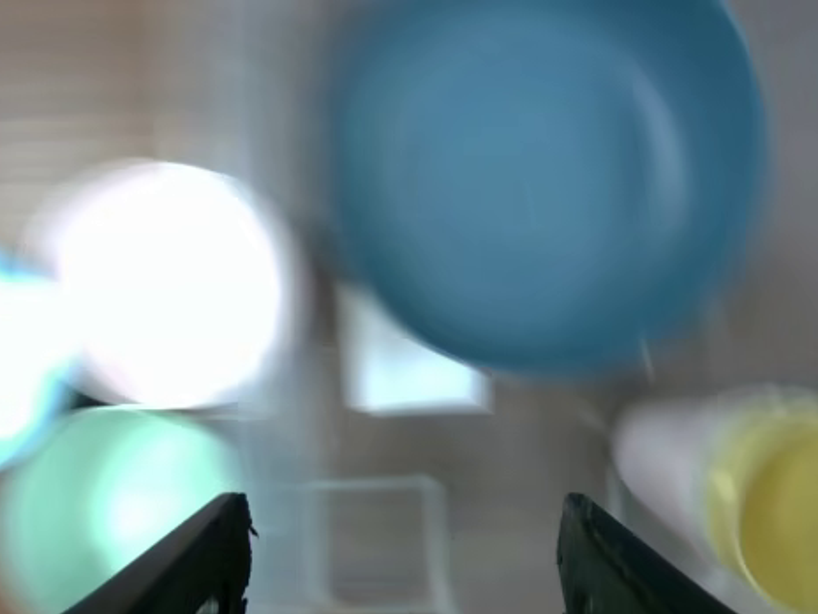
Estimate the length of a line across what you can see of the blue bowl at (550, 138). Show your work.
Physical size ≈ 20.4 cm
Edge pixels: (334, 187), (760, 187)
Size in pixels = 760 - 334 = 426 px
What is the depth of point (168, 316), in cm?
32.7
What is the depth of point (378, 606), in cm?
33.2
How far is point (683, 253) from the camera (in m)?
0.292
